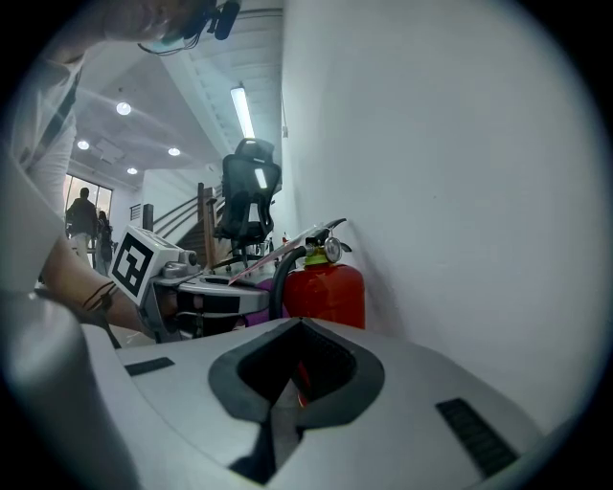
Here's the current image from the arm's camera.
The surface at 332,123 appears at a camera distance of 26.9 cm.
The distance between the lens and the surface at 429,280 is 11.6 cm.
The depth of the surface at 263,130 is 233.5 cm.
The distance between the lens and the surface at 394,203 is 15.6 cm.
